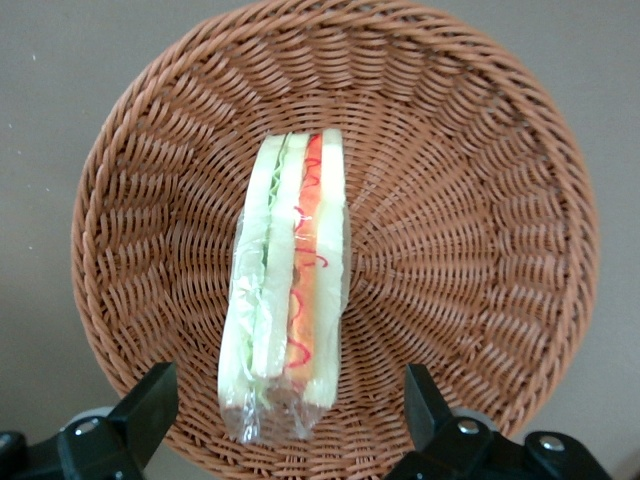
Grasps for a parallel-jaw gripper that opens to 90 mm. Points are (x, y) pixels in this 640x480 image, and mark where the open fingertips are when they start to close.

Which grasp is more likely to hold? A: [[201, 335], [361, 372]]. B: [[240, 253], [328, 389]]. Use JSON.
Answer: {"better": "A", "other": "slips"}

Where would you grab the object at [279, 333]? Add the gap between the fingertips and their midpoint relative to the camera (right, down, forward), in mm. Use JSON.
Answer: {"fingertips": [[203, 302], [366, 344]], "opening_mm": 74, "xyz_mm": [-16, 35, 172]}

